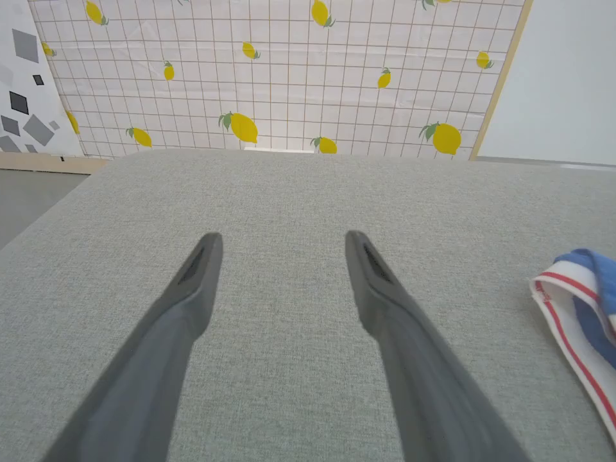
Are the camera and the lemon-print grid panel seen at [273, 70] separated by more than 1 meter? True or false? False.
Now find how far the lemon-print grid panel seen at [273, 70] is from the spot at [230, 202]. About 0.633 meters.
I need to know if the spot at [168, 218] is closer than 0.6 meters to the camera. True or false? True.
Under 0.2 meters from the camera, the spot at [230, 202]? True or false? False.
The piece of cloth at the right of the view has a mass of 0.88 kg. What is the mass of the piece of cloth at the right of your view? 0.88 kg
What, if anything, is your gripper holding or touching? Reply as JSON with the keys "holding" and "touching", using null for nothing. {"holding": null, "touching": null}
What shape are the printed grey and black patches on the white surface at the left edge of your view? They are roughly square, with several tilted at an angle.
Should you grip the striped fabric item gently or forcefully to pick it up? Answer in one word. Gently
